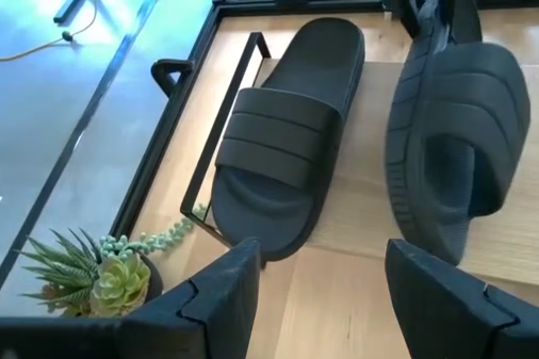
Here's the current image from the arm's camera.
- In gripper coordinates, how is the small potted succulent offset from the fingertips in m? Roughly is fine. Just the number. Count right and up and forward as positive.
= (-0.21, -0.15, 0.22)
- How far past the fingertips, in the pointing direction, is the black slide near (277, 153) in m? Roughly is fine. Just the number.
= 0.14
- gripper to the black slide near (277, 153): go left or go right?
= left
